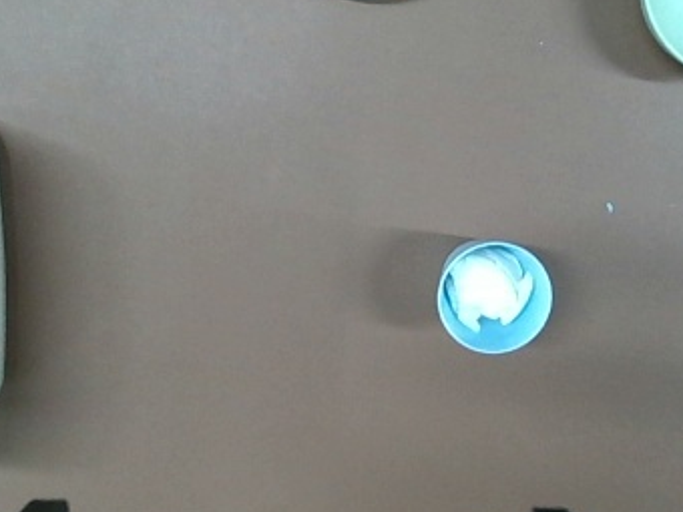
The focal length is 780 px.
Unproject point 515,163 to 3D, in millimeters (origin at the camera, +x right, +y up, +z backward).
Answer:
(133, 71, -593)

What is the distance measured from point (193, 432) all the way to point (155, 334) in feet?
0.288

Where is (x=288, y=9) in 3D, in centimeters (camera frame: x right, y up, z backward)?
(-4.0, 18.5, -58.3)

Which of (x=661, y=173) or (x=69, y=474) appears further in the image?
(x=69, y=474)

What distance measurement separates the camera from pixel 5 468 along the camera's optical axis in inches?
25.80

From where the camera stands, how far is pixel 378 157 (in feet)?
1.961

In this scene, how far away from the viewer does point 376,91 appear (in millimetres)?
590

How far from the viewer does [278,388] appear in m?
0.631

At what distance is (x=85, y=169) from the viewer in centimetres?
61.1

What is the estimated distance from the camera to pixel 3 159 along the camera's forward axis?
613mm

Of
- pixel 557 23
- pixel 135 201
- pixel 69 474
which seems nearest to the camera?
pixel 557 23

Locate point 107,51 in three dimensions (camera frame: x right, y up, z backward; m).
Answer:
(-0.179, 0.157, -0.595)

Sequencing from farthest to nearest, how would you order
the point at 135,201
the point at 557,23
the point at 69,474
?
the point at 69,474
the point at 135,201
the point at 557,23

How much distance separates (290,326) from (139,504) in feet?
0.665

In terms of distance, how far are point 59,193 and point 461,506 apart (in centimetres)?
41.1

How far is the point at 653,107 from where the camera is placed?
580mm

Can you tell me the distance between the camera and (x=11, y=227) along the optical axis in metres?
0.621

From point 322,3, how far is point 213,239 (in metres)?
0.199

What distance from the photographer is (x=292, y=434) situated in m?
0.637

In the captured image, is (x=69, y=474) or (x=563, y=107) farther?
(x=69, y=474)

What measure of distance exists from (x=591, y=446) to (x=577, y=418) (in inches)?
1.05

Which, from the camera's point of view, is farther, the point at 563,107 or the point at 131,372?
the point at 131,372

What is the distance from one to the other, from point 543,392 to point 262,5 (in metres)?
0.372
